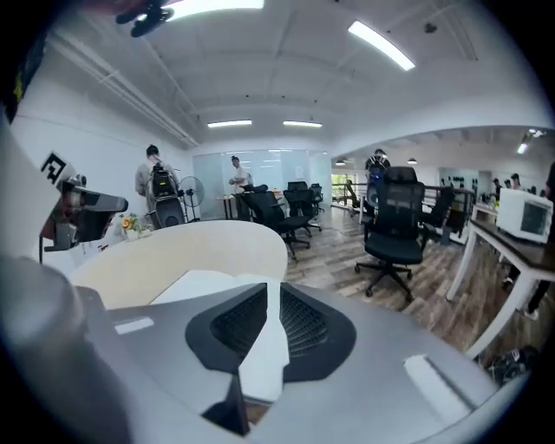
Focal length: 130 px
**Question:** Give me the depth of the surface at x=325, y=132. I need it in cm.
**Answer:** 462.6 cm.

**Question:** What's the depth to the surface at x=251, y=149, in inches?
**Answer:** 170.4 in.

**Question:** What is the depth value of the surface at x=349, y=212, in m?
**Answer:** 4.060 m.

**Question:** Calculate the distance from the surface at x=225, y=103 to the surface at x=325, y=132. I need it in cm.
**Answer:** 389.7 cm.

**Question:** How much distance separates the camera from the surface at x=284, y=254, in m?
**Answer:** 0.406 m.

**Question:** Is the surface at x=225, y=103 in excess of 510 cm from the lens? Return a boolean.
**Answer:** False

